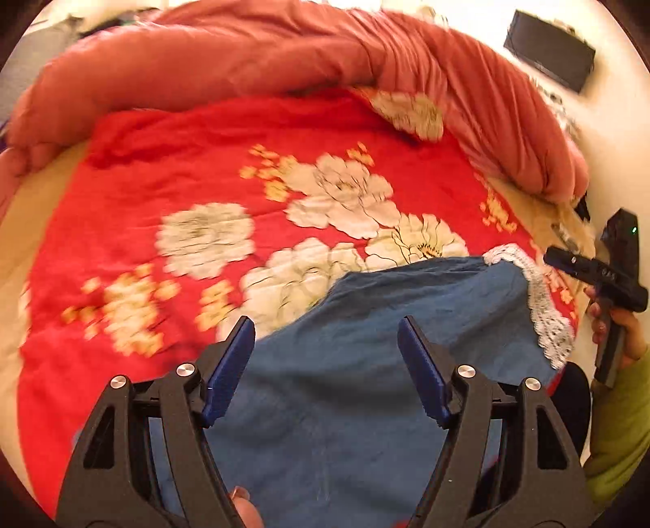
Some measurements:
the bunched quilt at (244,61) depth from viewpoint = 342 mm.
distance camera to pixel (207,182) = 297 mm.
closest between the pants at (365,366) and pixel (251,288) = The pants at (365,366).
